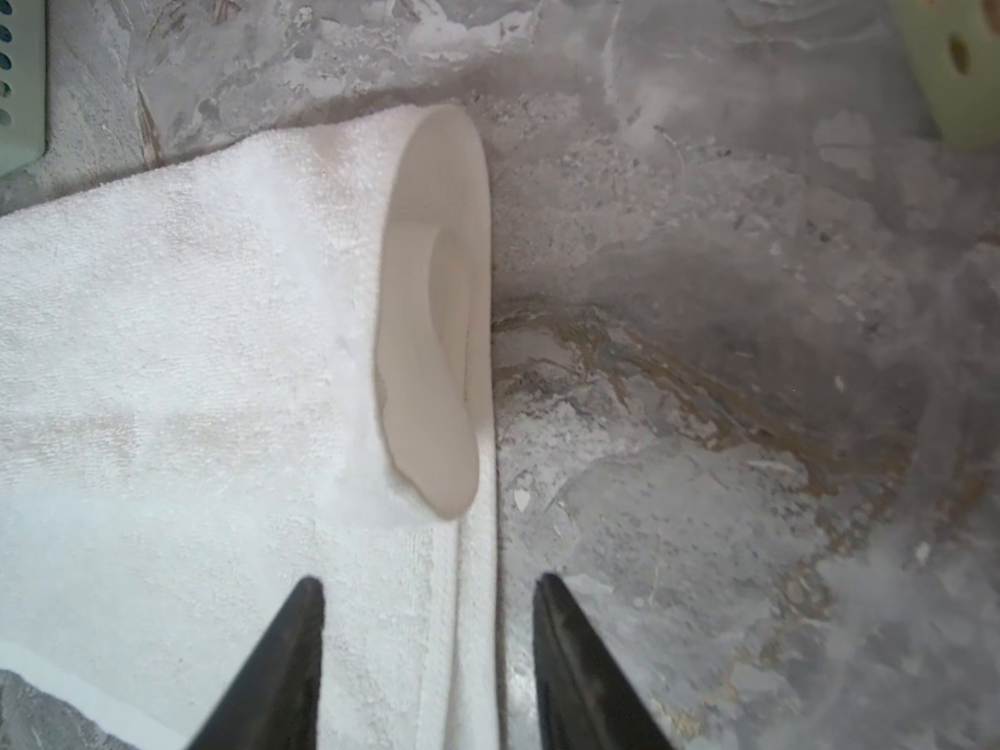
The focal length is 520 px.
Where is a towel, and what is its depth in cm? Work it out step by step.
Location: (177, 378)
Opposite edges: (102, 186), (114, 734)
Apparent size = √((114 - 102)² + (734 - 186)²) = 548 px
True size ≈ 23.0 cm
Depth = focal length · true size / apparent size = 520 · 23.0 / 548 = 21.8 cm
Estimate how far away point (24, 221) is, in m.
0.242
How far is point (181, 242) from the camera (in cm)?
20.6
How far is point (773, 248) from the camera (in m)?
0.131
